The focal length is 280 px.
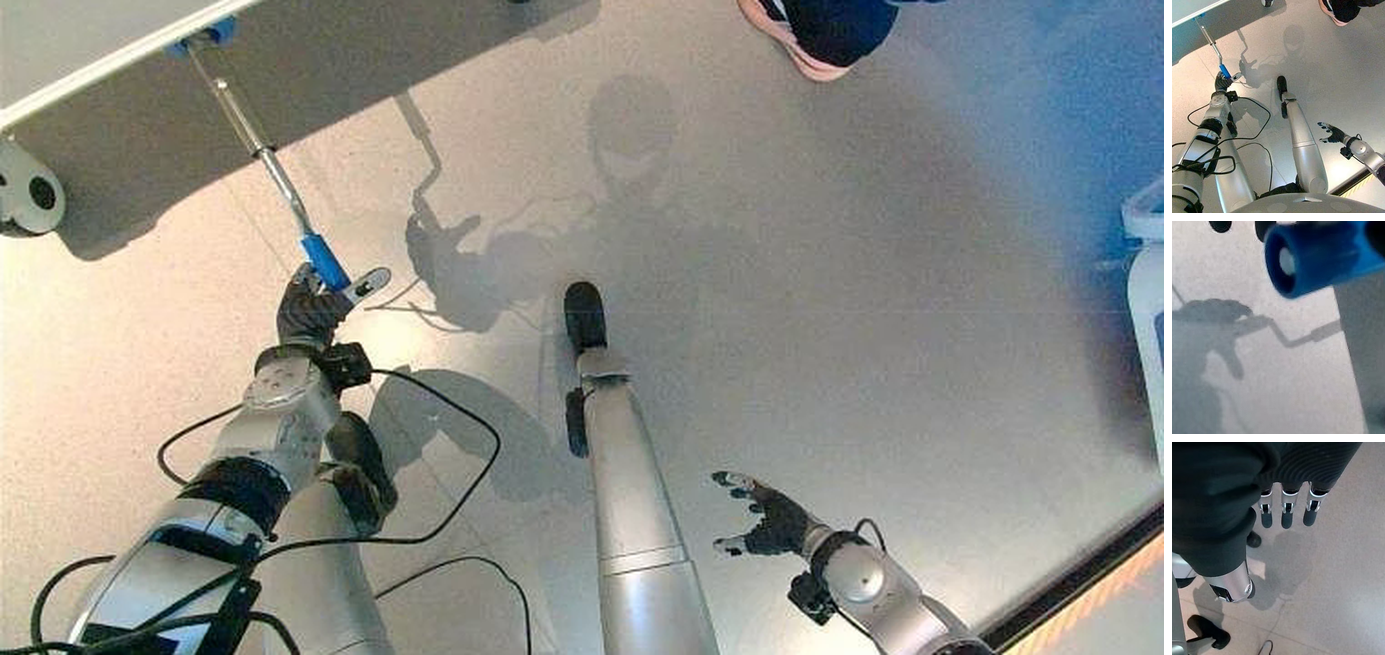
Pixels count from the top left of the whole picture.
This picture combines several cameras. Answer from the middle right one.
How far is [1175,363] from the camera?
42.5 centimetres

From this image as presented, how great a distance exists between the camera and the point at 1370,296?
58.1 centimetres

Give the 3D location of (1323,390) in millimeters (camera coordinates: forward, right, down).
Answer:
(532, 86, 123)

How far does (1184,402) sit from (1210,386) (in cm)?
4.3

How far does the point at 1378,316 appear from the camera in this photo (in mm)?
592

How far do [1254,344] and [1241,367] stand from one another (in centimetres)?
4.4

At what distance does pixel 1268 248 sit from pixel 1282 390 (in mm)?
391

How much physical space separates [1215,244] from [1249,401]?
260 mm

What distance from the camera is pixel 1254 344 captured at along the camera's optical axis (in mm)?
475

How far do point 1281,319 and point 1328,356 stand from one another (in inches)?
4.84

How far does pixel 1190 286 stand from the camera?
0.436 m

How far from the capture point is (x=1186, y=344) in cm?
43.2

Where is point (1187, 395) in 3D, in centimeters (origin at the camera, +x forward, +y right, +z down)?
(43.1, -13.7, 10.4)

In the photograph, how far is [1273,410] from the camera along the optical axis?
48.8cm

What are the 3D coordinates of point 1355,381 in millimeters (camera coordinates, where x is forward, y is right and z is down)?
(566, 159, 111)

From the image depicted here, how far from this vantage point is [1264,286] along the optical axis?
19.02 inches

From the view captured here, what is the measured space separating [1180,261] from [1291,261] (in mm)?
338

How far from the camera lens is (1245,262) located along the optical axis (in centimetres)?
47.0
